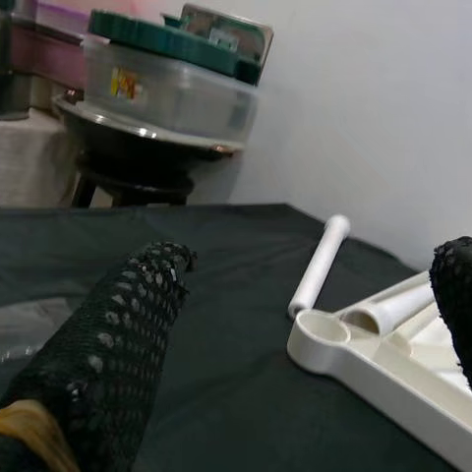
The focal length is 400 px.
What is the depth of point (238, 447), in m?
0.254
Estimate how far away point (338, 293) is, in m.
0.539
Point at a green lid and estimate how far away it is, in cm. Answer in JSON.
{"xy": [171, 41], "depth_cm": 73.1}
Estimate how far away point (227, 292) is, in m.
0.438
